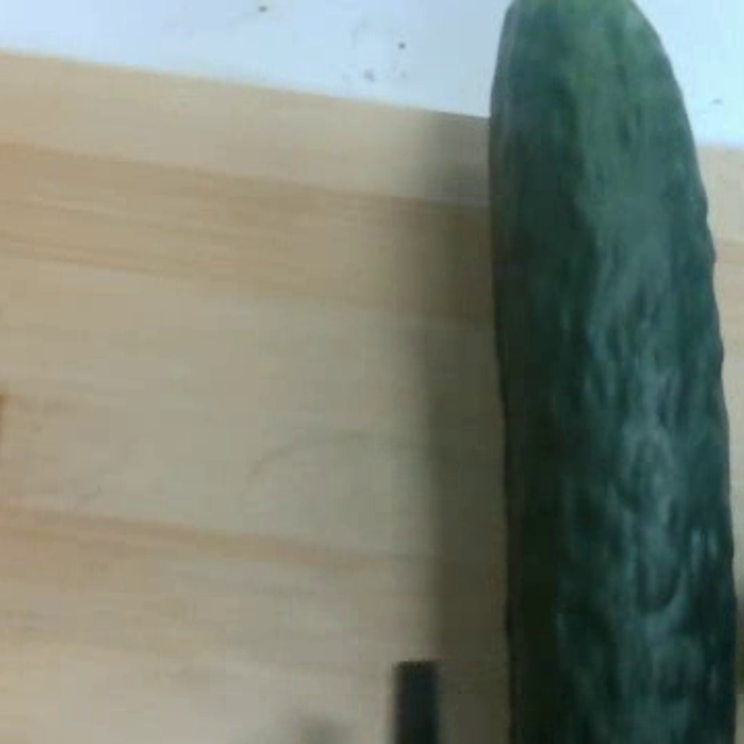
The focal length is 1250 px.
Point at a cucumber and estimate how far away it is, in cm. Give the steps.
Location: (606, 318)
Endpoints: (506, 459), (728, 451)
Size in the image = √((728 - 506)² + (459 - 451)²) = 222 px
Physical size ≈ 3.4 cm
Distance = focal length × physical size / size in the image = 1250 × 3.4 / 222 = 19.1 cm
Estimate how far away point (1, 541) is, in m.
0.229
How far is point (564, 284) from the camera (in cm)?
19.3
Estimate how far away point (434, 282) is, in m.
0.245
